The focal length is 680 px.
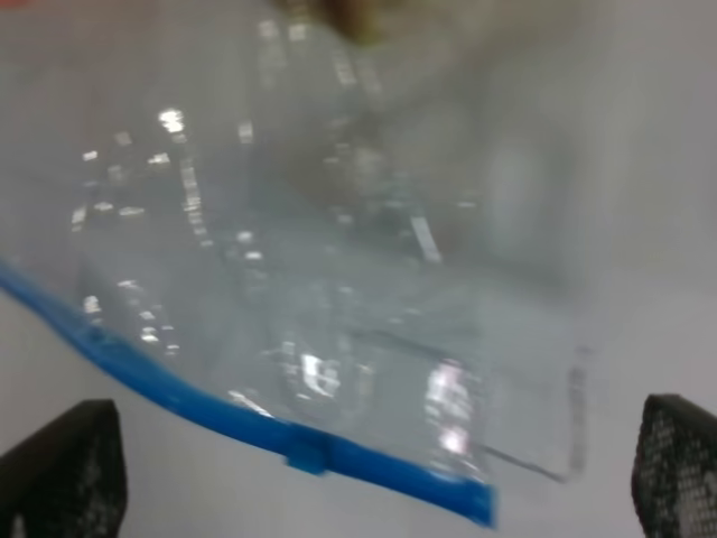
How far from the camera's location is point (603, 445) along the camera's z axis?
193mm

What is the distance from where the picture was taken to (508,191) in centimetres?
20.1

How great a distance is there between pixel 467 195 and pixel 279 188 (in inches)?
3.14

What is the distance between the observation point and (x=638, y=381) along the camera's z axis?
0.18 m

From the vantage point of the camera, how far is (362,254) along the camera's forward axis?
23.8cm

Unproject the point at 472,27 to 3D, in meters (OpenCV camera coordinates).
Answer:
(0.032, -0.070, 0.198)

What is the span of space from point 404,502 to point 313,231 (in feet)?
0.34

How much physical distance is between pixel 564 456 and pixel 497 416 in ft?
0.07

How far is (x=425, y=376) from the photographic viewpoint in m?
0.23

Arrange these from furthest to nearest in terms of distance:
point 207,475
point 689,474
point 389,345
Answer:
1. point 207,475
2. point 389,345
3. point 689,474

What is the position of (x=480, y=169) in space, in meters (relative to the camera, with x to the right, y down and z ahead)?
(0.036, -0.030, 0.205)

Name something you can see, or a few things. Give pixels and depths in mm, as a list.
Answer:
- bag (335, 281): 248 mm

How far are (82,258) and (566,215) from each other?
0.811 ft

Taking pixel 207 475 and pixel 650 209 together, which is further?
pixel 207 475

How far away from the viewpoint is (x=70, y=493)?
0.11 m

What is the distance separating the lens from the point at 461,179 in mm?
210

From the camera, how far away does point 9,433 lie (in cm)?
41.8

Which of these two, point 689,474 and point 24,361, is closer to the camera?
point 689,474
